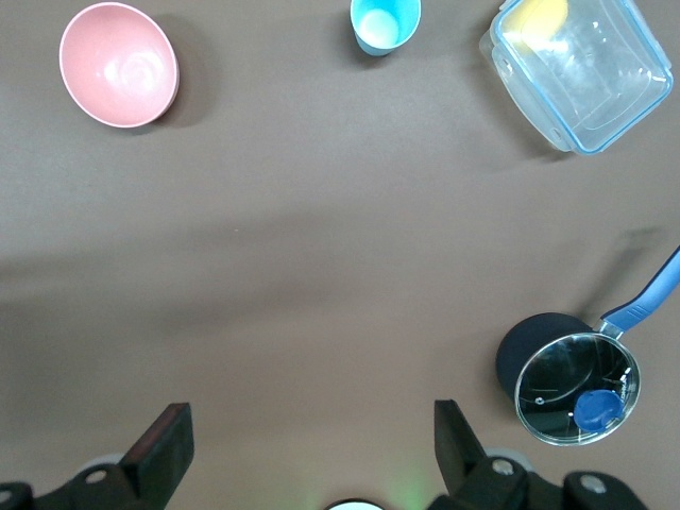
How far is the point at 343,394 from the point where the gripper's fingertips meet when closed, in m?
0.501

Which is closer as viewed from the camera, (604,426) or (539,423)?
(604,426)

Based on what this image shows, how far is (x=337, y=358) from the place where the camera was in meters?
0.625

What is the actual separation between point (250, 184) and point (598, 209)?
19.20 inches

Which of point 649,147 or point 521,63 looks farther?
point 649,147

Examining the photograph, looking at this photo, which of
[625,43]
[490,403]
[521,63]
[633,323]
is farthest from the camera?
[490,403]

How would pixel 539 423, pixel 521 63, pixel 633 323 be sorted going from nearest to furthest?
1. pixel 521 63
2. pixel 633 323
3. pixel 539 423

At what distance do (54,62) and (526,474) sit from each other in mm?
667

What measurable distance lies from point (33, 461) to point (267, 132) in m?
0.652

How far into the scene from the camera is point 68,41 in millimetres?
483

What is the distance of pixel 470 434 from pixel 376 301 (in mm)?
480

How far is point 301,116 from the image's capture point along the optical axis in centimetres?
54.3

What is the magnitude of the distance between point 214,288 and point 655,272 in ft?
2.114

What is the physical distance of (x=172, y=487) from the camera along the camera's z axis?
130 mm

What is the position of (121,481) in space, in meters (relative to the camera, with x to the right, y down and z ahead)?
(-0.055, 0.056, 0.101)

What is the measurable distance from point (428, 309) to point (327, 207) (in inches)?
8.29

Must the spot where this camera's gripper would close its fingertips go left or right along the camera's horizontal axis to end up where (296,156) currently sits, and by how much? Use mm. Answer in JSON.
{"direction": "left", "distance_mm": 51}

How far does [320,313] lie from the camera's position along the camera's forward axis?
0.608 meters

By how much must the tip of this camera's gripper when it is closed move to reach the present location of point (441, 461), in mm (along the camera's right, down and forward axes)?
(44, 10, -25)

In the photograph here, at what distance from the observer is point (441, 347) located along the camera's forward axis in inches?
24.49

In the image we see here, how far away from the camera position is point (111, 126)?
544mm

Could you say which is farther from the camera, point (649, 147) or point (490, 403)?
point (490, 403)

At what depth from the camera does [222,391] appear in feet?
2.088

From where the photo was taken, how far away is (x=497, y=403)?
2.116 ft

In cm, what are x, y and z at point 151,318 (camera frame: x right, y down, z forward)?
(-28.4, 9.1, 60.8)

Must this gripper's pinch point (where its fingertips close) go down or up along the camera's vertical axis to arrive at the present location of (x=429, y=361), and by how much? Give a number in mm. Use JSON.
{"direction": "down", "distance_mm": 101}

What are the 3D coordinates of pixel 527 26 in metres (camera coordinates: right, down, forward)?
(0.227, -0.283, 0.499)
